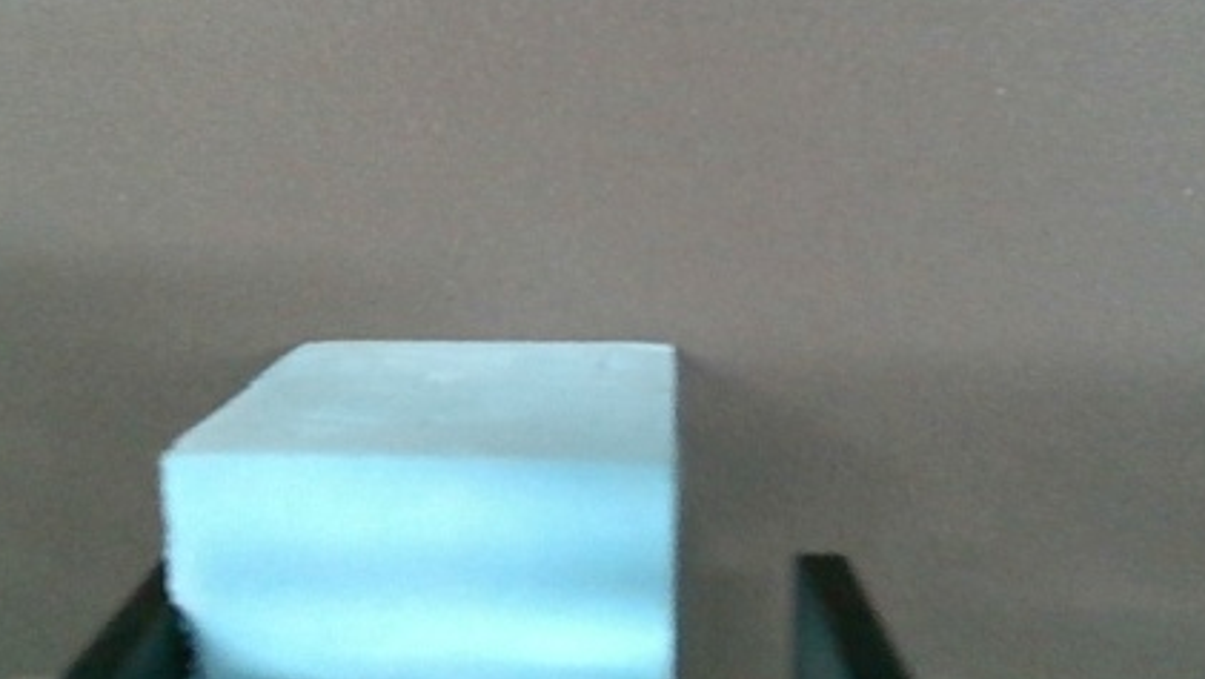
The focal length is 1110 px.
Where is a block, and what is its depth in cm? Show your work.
Position in the image: (425, 531)
Edge pixels: (187, 620), (674, 620)
Size in the image = 674 − 187 = 487 px
True size ≈ 5.9 cm
Depth = focal length × true size ÷ size in the image = 1110 × 5.9 ÷ 487 = 13.4 cm
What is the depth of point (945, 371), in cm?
18.1
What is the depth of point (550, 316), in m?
0.18
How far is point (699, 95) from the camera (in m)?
0.18
